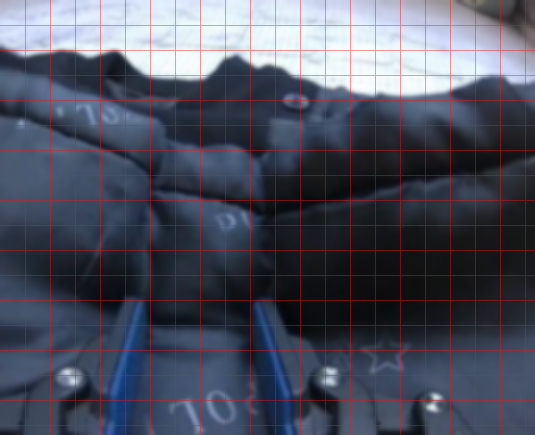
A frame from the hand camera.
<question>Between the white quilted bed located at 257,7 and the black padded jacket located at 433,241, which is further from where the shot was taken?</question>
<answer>My answer is the white quilted bed.</answer>
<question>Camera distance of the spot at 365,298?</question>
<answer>Maybe 123 millimetres.</answer>
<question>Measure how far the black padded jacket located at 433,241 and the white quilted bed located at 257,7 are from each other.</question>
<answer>Roughly 407 millimetres.</answer>
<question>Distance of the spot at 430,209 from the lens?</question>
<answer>Approximately 114 millimetres.</answer>
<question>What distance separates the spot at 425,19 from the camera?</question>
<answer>It's roughly 434 millimetres from the lens.</answer>
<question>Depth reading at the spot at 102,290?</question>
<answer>I'd say 111 millimetres.</answer>
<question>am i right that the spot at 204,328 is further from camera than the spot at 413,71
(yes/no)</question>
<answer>no</answer>
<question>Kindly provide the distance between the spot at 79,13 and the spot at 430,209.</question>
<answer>Just about 510 millimetres.</answer>
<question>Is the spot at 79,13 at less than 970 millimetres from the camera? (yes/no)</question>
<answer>yes</answer>
